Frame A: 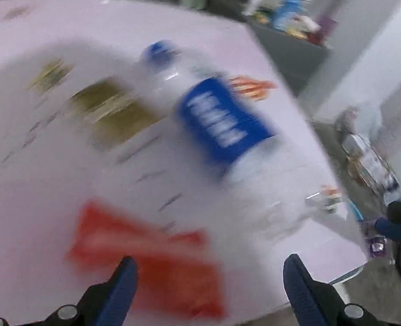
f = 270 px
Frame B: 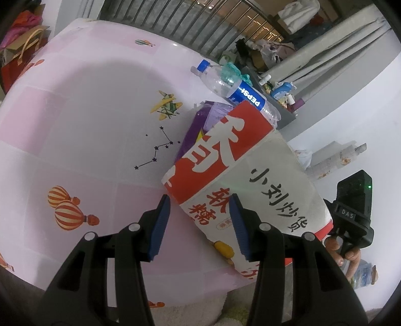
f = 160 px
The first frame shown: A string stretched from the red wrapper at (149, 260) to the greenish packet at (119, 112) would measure 12.7 centimetres.
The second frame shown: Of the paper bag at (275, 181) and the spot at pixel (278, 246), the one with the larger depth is the paper bag at (275, 181).
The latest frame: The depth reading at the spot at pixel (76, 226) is 10.9 centimetres.
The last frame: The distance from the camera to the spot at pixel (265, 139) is 11.0 centimetres.
